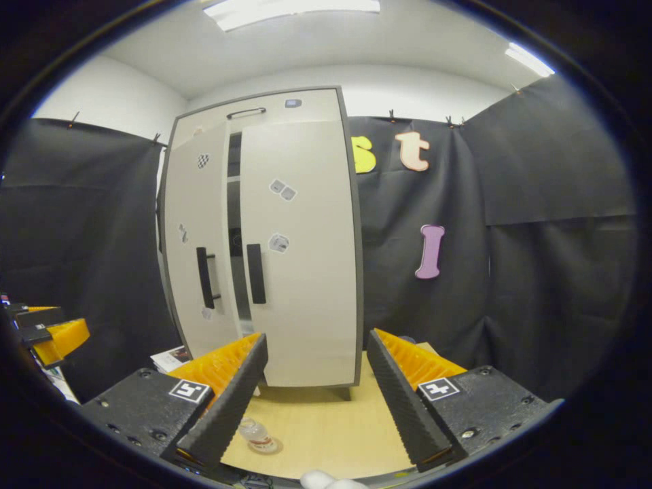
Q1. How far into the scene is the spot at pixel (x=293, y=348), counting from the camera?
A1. 47.5 centimetres

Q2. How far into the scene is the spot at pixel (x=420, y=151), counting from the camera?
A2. 95.4 centimetres

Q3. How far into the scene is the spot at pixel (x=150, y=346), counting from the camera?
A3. 62.5 centimetres

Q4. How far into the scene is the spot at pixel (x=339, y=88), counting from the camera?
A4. 46.2 centimetres

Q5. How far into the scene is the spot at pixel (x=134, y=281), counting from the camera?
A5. 64.1 centimetres

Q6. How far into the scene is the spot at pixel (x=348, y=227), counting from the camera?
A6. 47.2 centimetres

